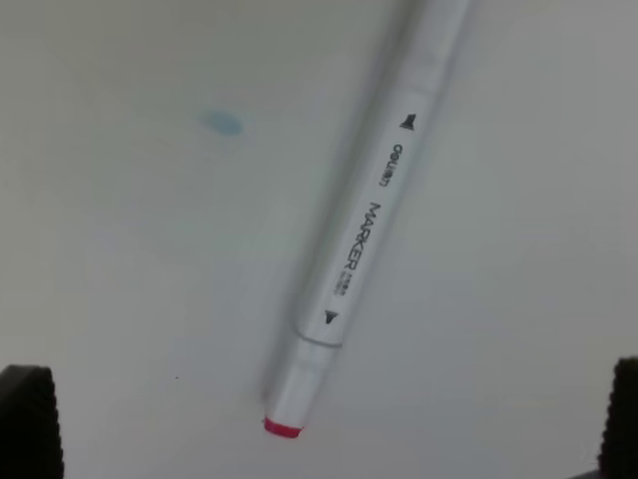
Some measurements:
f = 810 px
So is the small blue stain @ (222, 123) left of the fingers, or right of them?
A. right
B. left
B.

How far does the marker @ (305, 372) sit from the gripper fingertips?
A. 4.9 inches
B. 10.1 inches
A.

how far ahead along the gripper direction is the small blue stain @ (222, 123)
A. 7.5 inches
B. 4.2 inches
B.

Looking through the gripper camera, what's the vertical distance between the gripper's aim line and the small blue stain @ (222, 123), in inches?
0.3 inches up

